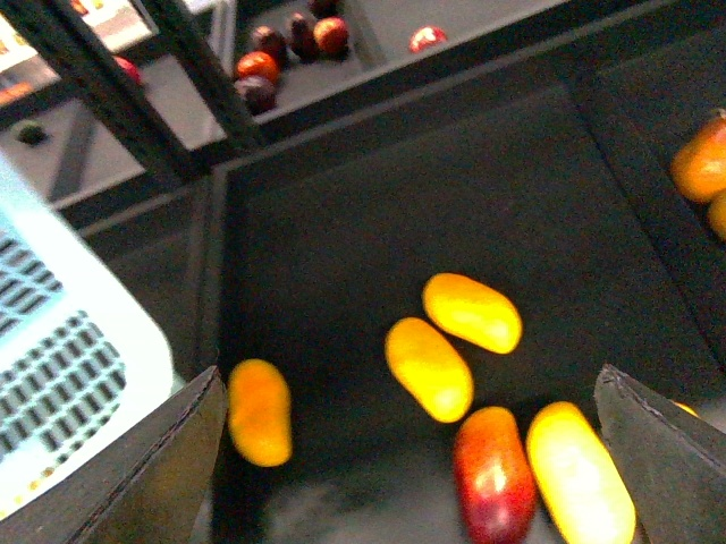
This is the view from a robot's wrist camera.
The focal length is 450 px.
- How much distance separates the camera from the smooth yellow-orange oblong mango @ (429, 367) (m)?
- ~0.448 metres.
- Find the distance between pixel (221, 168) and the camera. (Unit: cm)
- ~75.5 centimetres.
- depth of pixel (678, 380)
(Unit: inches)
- ~16.1 inches.
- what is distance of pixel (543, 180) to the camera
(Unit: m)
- ~0.594 metres.
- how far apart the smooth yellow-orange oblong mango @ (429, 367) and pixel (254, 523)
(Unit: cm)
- ~23.6 centimetres.
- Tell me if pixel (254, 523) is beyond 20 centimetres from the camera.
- Yes.
